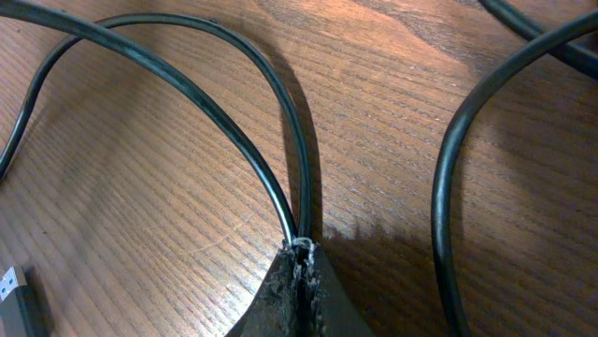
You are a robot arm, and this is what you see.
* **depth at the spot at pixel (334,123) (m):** 0.107
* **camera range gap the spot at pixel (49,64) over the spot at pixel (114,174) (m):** 0.033
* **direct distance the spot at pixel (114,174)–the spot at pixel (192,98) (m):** 0.070
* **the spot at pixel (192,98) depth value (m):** 0.098
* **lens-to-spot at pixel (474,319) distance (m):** 0.080
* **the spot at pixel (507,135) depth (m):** 0.087
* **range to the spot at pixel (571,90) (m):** 0.084
